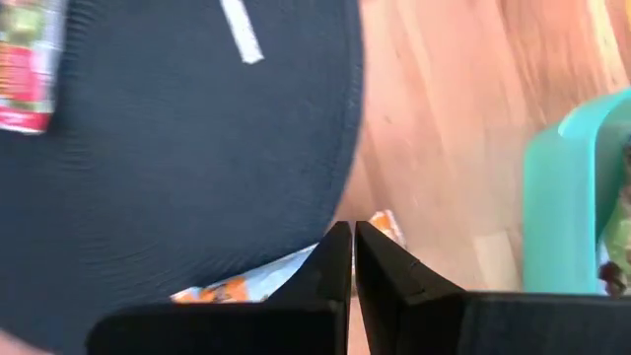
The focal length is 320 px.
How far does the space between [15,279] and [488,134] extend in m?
0.325

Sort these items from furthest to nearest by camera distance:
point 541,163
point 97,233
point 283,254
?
point 97,233, point 283,254, point 541,163

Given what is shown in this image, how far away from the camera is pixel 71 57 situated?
0.677 ft

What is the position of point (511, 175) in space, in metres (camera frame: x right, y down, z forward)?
(0.099, -0.001, 0.164)

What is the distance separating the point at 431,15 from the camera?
16.6cm

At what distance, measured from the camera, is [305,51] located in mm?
178

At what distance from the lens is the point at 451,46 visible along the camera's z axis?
16.5cm

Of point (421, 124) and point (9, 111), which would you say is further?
point (9, 111)

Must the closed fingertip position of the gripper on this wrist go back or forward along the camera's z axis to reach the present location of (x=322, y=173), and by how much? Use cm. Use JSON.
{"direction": "forward", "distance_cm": 7.2}

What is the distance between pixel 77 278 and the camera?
21.6cm

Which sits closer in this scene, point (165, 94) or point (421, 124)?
point (421, 124)

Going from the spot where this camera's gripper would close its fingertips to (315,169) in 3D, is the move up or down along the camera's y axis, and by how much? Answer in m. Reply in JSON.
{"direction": "up", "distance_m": 0.023}

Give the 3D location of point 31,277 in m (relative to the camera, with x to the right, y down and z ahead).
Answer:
(-0.204, 0.071, 0.223)

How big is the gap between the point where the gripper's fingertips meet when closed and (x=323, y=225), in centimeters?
7.4

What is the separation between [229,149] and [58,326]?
0.180 metres

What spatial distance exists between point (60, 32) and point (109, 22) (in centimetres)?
3.5

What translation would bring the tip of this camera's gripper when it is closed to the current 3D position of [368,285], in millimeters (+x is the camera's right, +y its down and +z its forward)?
(1, 9, -29)

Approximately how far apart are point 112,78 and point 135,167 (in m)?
0.058

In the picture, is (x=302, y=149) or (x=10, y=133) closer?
(x=302, y=149)

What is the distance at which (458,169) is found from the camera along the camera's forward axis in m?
0.169

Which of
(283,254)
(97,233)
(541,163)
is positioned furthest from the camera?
(97,233)

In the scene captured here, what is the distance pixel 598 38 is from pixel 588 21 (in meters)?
0.010

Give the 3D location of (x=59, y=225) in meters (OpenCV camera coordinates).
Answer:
(-0.177, 0.033, 0.215)

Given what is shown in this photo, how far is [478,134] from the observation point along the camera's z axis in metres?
0.166

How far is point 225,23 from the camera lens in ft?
0.608

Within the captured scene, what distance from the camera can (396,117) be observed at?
0.567 ft

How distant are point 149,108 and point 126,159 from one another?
3.6 cm
